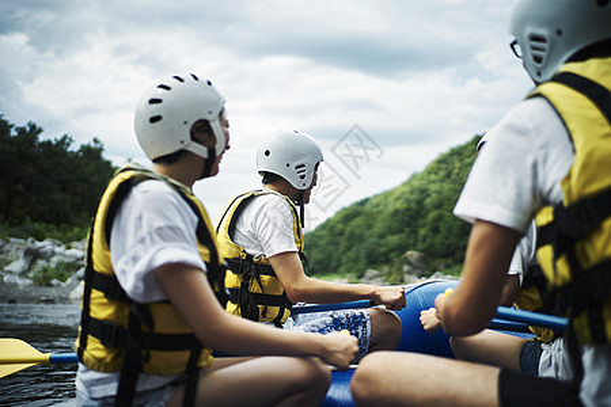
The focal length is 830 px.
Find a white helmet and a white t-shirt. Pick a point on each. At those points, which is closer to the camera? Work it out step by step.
White helmet: at (178, 115), depth ≈ 249.9 cm
White t-shirt: at (139, 257), depth ≈ 212.2 cm
Compare the depths: 212.2 < 249.9
Closer to the camera: white t-shirt
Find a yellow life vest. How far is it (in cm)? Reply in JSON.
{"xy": [128, 318], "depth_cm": 221.6}
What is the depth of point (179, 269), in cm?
210.5
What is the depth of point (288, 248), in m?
3.040
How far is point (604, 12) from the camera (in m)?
2.072
